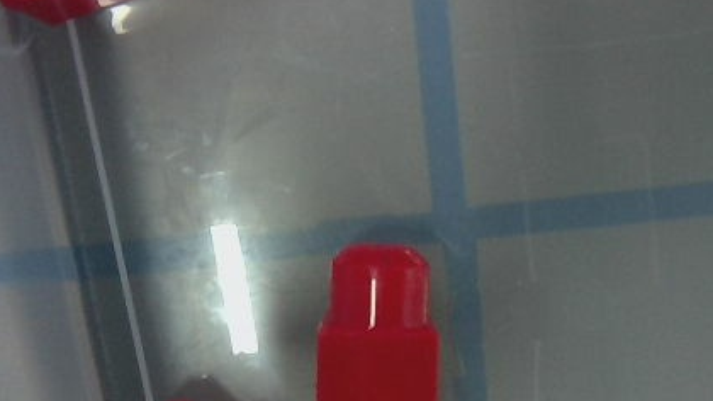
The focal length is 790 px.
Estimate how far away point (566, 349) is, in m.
0.24
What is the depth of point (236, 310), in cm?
23.2
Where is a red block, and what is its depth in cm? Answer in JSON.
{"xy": [379, 345], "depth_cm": 19.8}
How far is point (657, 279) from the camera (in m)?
0.23
